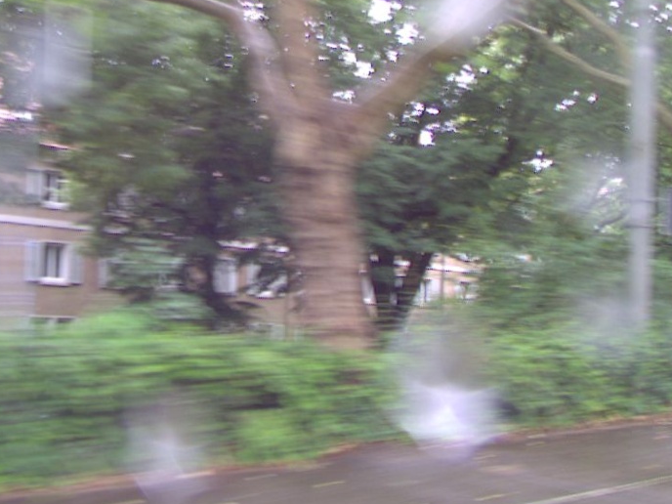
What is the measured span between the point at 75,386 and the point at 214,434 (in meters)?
1.68

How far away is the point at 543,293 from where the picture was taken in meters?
15.8

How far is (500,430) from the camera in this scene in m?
11.7

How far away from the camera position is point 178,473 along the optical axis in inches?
320

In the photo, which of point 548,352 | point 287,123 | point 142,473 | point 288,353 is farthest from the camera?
point 548,352

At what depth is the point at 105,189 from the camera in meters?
25.1

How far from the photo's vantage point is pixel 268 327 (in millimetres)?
10293

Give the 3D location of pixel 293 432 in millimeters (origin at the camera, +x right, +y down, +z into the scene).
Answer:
(-398, 1609, 9030)

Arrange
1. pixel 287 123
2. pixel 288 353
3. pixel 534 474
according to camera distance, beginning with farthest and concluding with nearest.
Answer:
pixel 287 123, pixel 288 353, pixel 534 474

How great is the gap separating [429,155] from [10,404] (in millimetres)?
18025

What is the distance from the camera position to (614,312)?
1693cm

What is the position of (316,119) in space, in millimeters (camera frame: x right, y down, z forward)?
(-231, -1323, 10374)

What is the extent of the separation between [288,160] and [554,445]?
163 inches

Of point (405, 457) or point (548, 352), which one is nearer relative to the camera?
point (405, 457)

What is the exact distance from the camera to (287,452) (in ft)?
30.0

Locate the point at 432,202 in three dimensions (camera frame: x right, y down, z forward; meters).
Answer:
(2.37, -1.20, 26.04)

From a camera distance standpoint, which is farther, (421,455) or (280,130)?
(280,130)

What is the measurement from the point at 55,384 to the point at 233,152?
19710 mm

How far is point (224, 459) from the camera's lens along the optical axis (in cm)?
861

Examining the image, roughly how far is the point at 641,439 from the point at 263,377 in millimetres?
5182

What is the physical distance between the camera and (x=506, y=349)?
1181 centimetres

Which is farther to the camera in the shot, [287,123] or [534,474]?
[287,123]

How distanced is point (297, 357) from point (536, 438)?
12.2 feet
